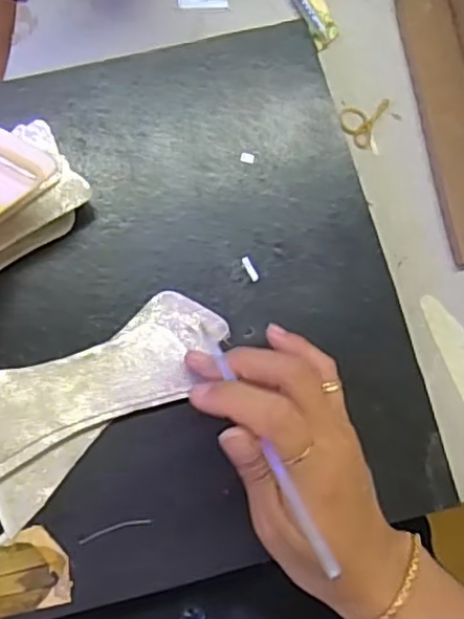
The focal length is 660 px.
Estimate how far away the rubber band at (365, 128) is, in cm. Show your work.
Opposite edges: (377, 105), (377, 151)
Real size: about 3.0 cm
Size in the image = 151 - 105 = 46 px
Depth = focal length * real size / size in the image = 660 * 3.0 / 46 = 43.0 cm
